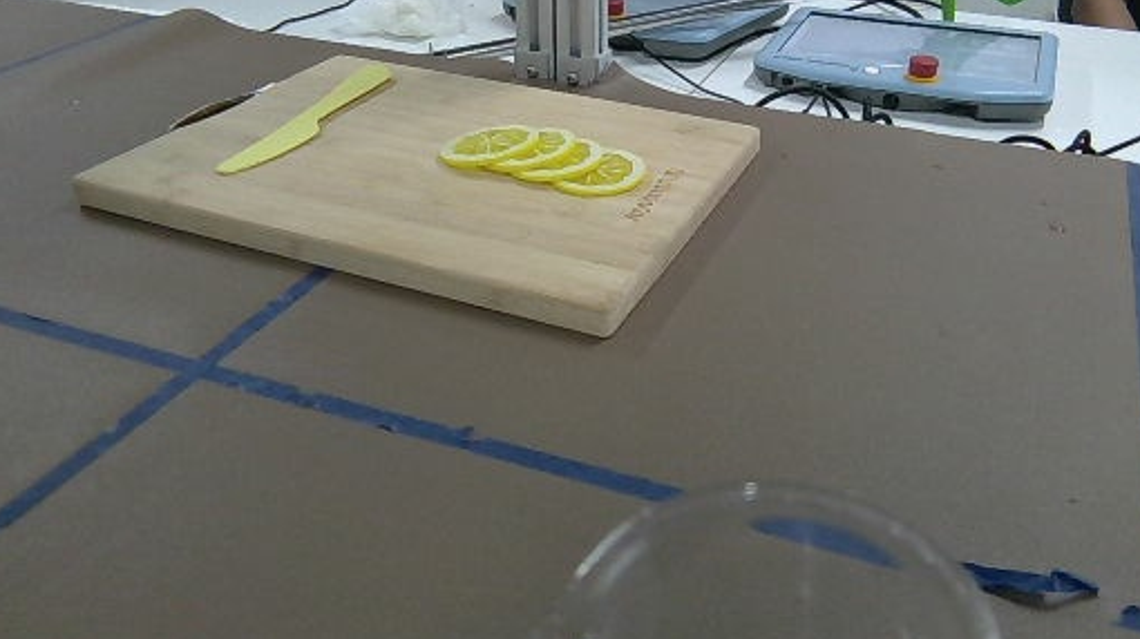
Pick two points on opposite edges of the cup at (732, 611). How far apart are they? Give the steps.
True size ≈ 14.3 cm
Endpoints: (553, 611), (989, 611)
Apparent size = 989 - 553 = 436 px
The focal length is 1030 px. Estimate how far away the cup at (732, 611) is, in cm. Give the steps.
Distance from the camera = focal length · true size / apparent size = 1030 · 14.3 / 436 = 33.8 cm
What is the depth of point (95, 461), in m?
0.397
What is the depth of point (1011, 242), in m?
0.577
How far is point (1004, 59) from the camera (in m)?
1.085
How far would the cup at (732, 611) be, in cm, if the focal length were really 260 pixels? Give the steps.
Distance from the camera = focal length · true size / apparent size = 260 · 14.3 / 436 = 8.5 cm
